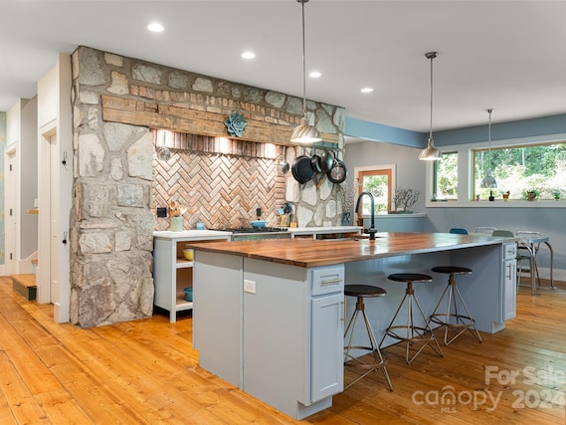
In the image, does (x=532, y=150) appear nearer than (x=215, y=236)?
No

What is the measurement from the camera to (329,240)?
140 inches

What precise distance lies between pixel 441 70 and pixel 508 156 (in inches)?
145

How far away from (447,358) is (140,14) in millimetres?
3528

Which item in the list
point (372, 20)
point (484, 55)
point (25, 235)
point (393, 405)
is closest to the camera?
point (393, 405)

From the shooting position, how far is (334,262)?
2252 mm

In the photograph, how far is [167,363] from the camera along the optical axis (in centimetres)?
299

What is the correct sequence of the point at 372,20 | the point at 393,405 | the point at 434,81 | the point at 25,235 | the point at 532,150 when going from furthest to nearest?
the point at 532,150
the point at 25,235
the point at 434,81
the point at 372,20
the point at 393,405

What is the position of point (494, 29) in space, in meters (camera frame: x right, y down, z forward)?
(1.76, -1.52, 3.54)

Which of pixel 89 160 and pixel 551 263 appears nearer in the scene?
pixel 89 160

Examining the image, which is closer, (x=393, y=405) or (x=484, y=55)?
(x=393, y=405)

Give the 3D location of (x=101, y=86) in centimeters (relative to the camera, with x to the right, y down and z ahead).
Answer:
(-174, -121, 397)

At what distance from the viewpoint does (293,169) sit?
5707 millimetres

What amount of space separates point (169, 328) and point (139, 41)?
8.64 feet

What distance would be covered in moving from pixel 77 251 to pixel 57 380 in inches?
58.3

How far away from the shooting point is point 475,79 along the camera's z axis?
492 centimetres

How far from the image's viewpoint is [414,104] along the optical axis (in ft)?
19.9

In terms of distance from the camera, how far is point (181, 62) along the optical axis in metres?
4.26

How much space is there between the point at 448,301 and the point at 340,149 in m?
2.94

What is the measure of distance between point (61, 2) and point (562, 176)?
7313 mm

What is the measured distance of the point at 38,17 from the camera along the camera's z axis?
3.24m

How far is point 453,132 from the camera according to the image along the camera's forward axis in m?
8.12

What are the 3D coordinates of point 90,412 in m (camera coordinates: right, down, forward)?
(-1.06, 1.10, 2.27)
